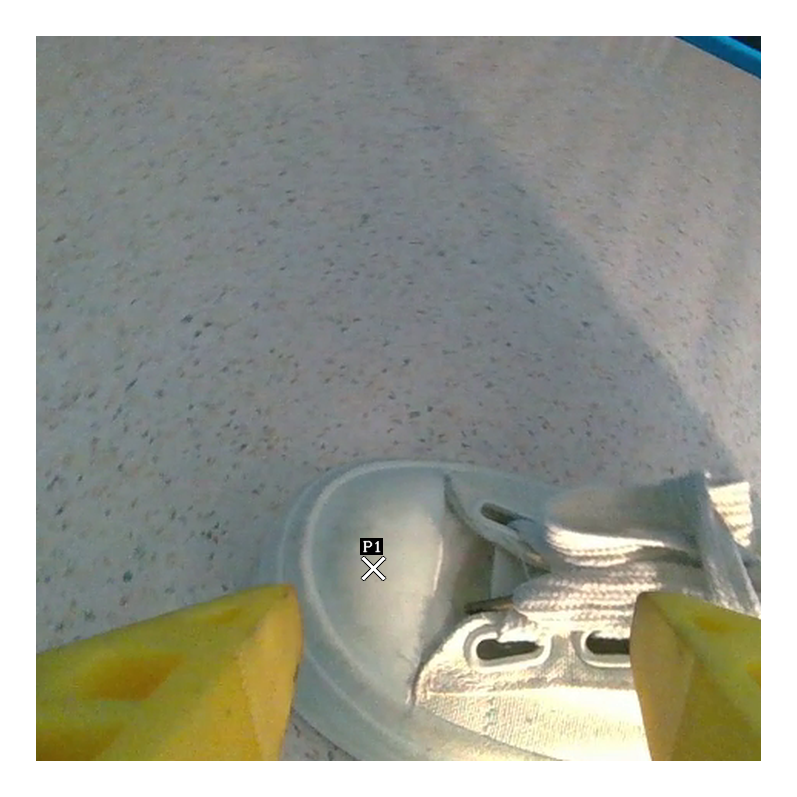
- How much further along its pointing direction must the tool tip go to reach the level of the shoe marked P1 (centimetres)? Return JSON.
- {"value_cm": 6.1}
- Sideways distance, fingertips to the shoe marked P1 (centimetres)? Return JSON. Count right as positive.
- {"right_cm": -2.6}
